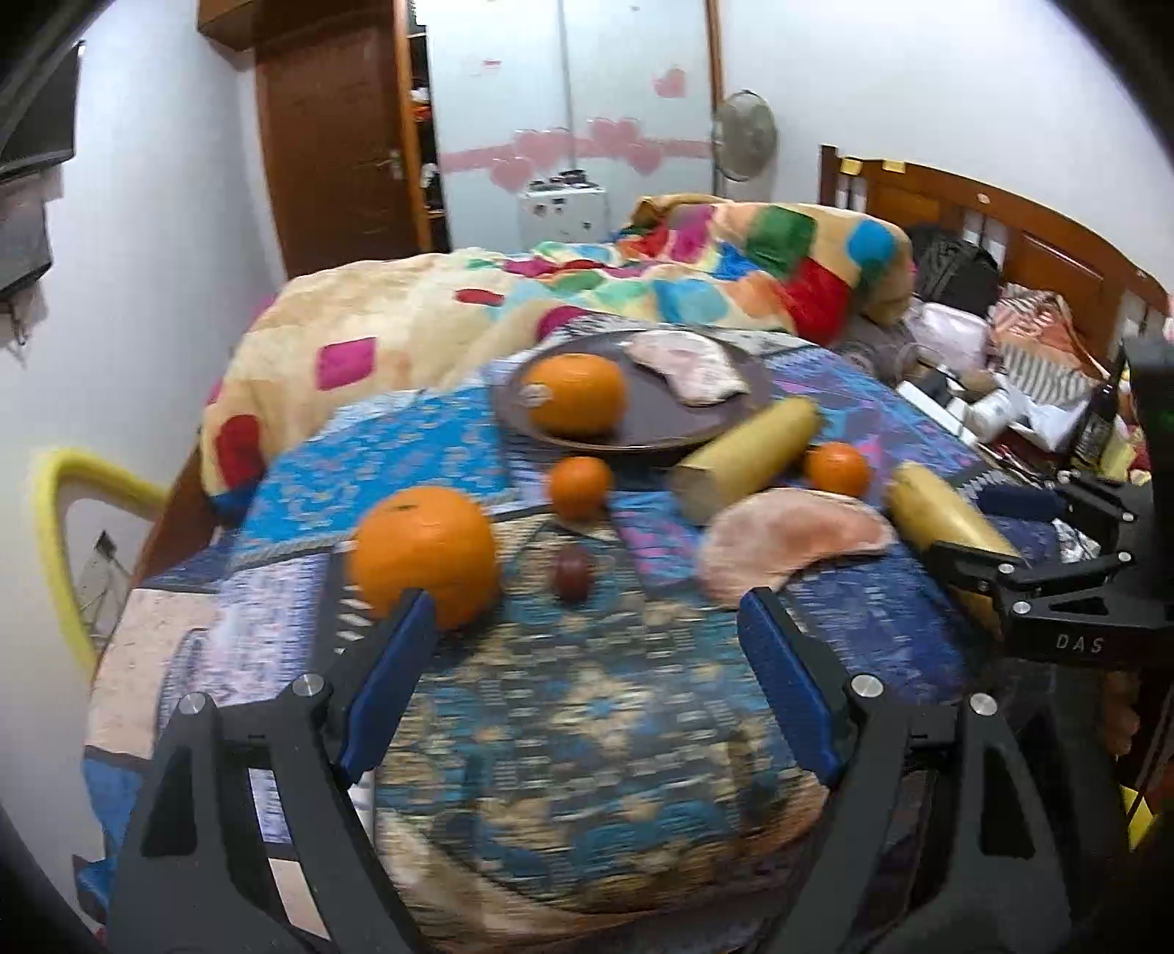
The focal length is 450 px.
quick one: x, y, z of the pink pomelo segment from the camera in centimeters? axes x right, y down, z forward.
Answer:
(7.7, -7.6, 31.4)
